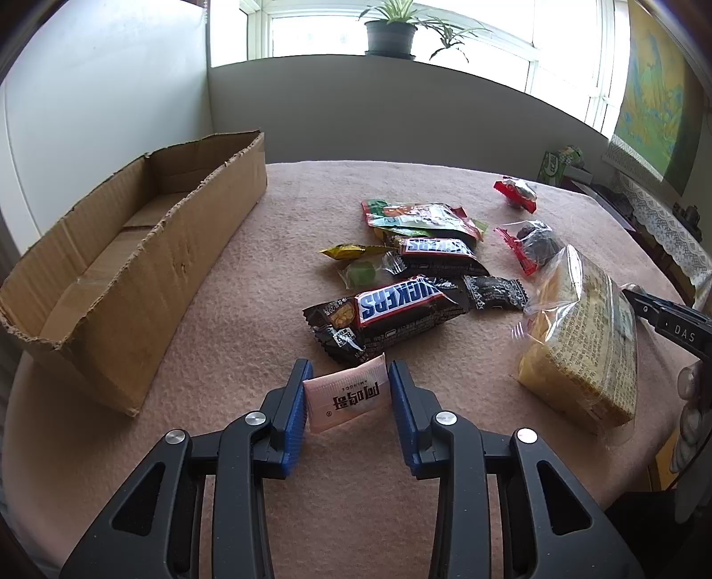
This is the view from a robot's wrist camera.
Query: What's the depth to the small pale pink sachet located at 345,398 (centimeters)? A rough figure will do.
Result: roughly 10 cm
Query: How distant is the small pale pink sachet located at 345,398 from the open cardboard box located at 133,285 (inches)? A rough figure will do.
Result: roughly 4 in
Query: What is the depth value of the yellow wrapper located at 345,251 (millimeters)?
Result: roughly 164 mm
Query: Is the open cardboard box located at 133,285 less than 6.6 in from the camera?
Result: yes
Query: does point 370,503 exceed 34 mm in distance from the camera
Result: yes
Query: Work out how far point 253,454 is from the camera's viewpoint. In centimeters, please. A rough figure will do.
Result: roughly 6 cm
